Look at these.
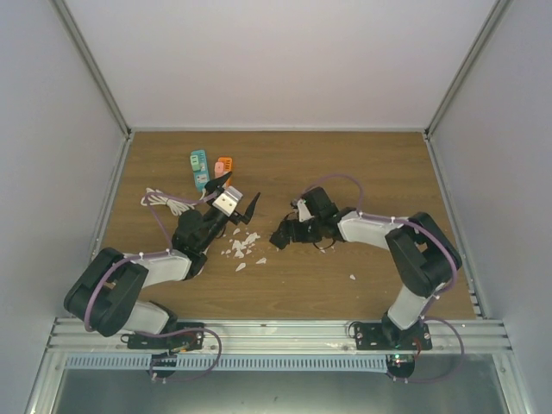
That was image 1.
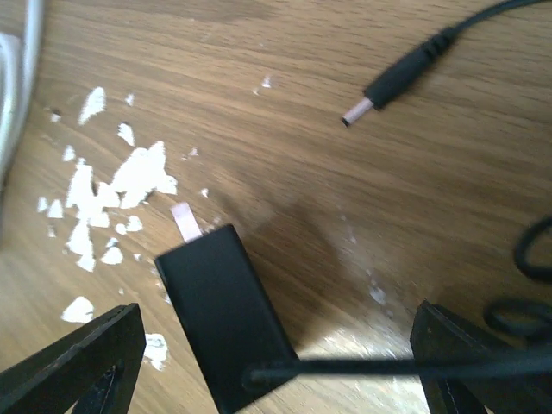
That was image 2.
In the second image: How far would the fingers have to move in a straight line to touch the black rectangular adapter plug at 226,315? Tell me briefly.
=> The distance separating the black rectangular adapter plug at 226,315 from the fingertips is 0.015 meters.
